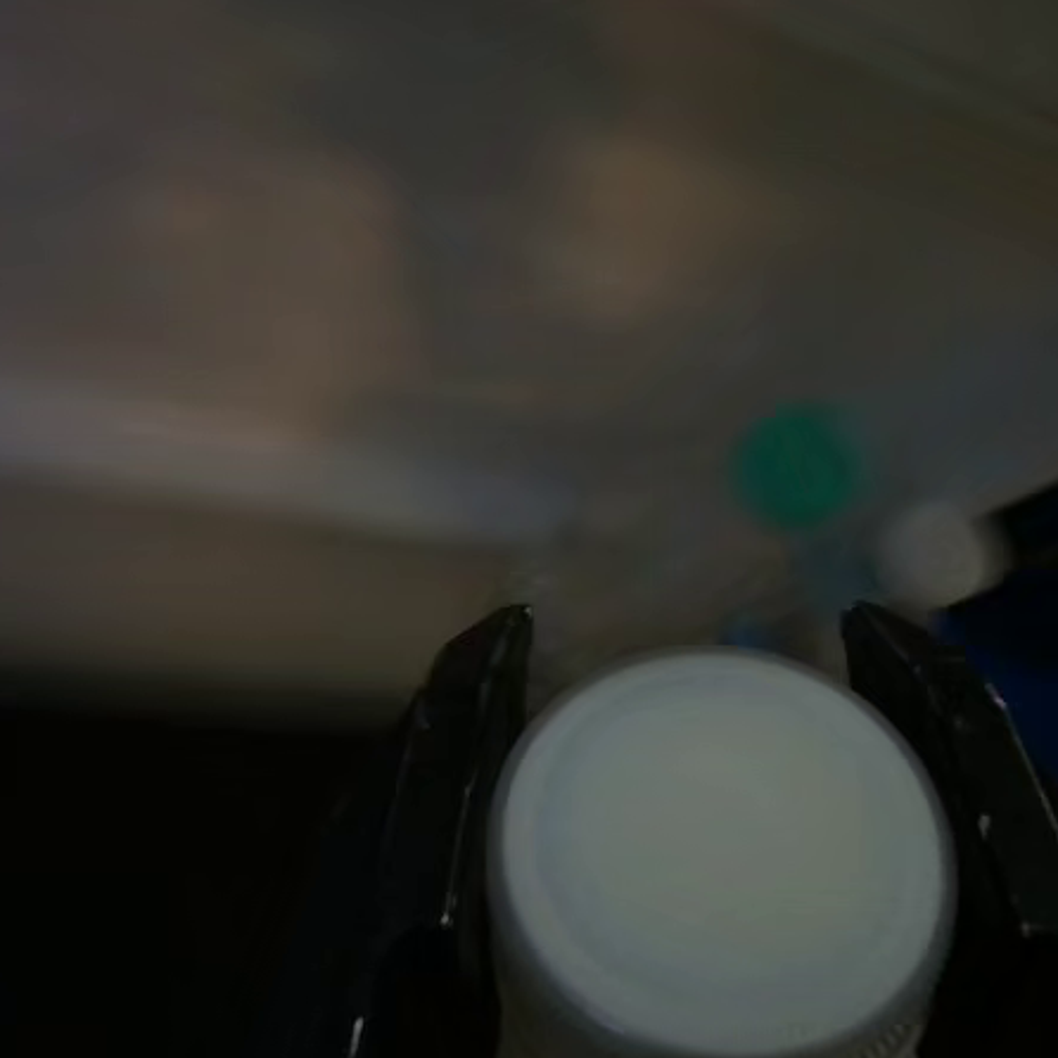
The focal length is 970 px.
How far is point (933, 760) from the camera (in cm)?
8.2
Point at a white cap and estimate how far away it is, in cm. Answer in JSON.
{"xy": [722, 850], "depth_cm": 7.0}
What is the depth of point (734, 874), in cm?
6.9
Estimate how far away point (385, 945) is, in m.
0.064
